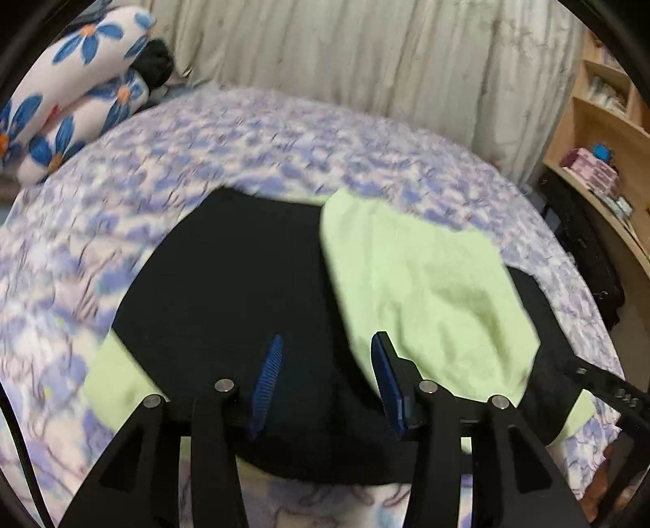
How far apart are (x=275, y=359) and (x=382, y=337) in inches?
1.86

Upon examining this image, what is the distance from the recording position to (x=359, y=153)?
0.526 metres

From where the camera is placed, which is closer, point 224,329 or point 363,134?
point 224,329

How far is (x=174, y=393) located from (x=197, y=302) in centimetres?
7.4

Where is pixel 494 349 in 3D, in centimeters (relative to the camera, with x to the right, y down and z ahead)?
(16.0, 7.8, 18.8)

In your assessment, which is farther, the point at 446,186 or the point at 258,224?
the point at 446,186

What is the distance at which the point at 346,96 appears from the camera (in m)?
1.068

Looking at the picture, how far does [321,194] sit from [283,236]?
5.82 inches

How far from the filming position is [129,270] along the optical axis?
0.645ft

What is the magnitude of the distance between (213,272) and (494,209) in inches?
25.90

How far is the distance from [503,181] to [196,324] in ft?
3.662

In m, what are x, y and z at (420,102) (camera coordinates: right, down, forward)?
(0.485, -0.832, 1.026)

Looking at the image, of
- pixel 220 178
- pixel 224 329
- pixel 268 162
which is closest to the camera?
pixel 224 329

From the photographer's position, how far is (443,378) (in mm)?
161

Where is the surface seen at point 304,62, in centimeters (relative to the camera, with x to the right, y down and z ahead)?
(-10.0, -100.5, 95.2)

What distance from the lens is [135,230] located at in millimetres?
239

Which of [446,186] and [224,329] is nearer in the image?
[224,329]

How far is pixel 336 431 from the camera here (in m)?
0.137

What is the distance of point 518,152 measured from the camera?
3.001 feet

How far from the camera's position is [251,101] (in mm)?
746

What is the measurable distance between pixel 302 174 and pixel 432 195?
269 millimetres

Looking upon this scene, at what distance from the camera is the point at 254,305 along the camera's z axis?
18.8 centimetres

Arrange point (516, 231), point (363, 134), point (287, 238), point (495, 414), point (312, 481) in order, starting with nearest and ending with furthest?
1. point (495, 414)
2. point (312, 481)
3. point (287, 238)
4. point (516, 231)
5. point (363, 134)
